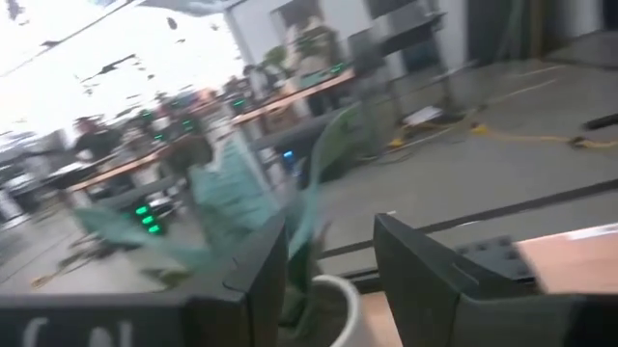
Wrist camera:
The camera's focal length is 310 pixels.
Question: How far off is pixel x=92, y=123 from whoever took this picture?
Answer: I'd say 364 centimetres.

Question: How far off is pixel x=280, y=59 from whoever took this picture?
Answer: I'd say 332 centimetres.

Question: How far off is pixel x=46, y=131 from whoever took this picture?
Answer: I'd say 370 centimetres.

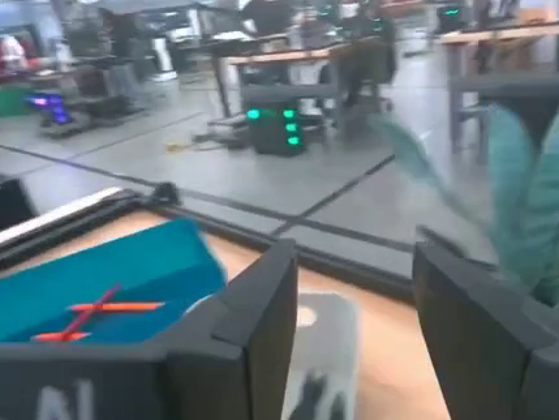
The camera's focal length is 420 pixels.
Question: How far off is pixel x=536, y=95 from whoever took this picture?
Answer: I'd say 240 centimetres.

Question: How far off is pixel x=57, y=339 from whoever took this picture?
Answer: I'd say 48 centimetres.

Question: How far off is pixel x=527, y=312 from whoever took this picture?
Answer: I'd say 7 centimetres.

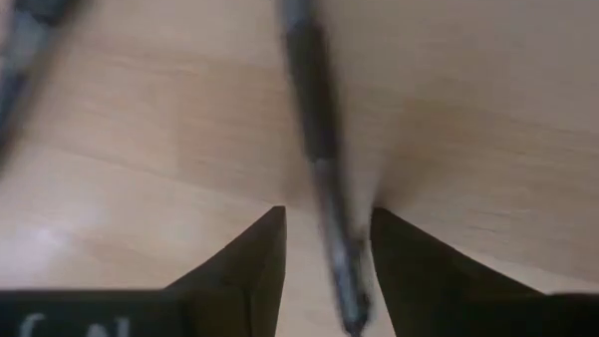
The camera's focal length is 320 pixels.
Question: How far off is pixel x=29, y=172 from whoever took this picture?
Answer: I'd say 14 centimetres.

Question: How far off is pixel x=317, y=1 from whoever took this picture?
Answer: I'd say 8 centimetres.

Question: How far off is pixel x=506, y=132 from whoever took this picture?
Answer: I'd say 9 centimetres.

